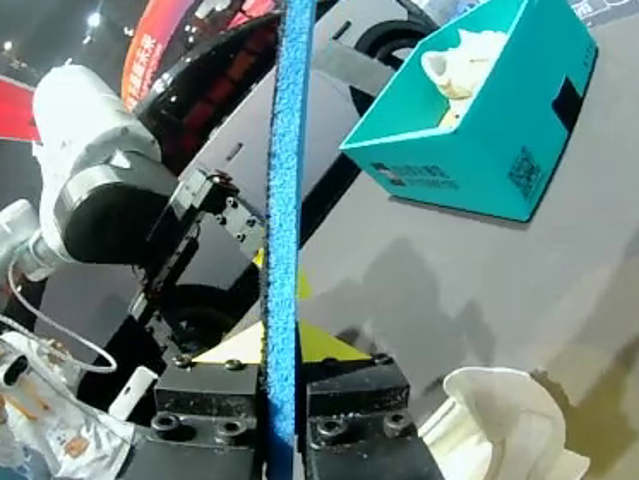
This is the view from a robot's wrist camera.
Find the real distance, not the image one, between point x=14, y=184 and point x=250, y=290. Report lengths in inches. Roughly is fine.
about 195 inches
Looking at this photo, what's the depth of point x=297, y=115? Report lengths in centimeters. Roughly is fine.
about 8 centimeters
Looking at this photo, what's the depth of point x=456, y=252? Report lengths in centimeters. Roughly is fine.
about 43 centimeters
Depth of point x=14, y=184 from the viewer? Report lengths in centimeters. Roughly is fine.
about 441 centimeters
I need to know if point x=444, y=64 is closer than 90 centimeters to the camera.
yes
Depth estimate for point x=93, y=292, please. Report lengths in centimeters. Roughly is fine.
about 236 centimeters
